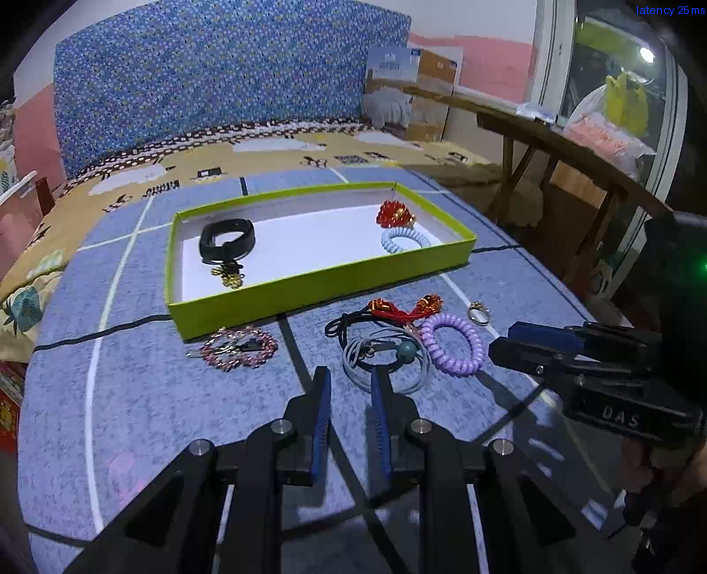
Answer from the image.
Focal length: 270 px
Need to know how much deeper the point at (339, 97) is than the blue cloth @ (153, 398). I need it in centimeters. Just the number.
106.1
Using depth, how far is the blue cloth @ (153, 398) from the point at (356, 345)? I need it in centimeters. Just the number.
13.6
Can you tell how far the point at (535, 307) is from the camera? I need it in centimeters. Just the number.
23.4
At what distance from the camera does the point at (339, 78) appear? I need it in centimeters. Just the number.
110.6
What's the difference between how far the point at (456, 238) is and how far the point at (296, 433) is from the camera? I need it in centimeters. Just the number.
19.9
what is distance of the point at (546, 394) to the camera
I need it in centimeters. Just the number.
15.9
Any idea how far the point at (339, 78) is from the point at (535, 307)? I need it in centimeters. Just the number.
152.4
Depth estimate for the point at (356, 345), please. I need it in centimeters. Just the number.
16.9
